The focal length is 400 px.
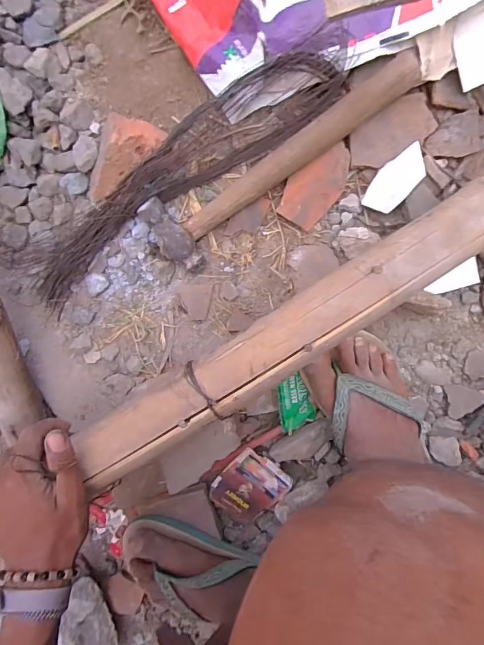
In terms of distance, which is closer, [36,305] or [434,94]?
[434,94]

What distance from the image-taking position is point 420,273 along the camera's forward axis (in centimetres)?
33.0

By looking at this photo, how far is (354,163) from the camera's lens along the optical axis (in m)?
0.471

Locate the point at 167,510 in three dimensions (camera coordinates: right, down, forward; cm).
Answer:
(-10.2, 25.8, 54.5)

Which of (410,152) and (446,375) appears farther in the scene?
(446,375)

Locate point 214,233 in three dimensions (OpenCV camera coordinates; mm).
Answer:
(-34, -109, 489)

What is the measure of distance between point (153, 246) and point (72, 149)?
5.62 inches

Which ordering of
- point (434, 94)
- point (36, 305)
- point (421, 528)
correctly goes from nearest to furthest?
point (421, 528), point (434, 94), point (36, 305)

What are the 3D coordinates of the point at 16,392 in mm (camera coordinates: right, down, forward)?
(-273, 85, 481)

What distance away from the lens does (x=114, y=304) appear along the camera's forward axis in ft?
1.688

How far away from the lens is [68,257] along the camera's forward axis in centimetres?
48.1

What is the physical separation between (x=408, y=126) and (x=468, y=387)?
0.328 meters

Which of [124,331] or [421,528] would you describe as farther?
[124,331]

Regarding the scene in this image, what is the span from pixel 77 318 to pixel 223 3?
0.393 meters

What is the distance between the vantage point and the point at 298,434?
0.512m

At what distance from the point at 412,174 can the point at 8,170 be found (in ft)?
1.569

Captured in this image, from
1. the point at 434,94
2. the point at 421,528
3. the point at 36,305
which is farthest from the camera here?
the point at 36,305

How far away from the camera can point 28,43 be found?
454 millimetres

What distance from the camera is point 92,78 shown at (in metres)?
0.469

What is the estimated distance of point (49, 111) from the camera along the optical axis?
0.456 metres

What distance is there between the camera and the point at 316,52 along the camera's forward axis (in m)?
0.413

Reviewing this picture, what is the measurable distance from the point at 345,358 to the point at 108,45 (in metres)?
0.458

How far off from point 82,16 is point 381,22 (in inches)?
13.32
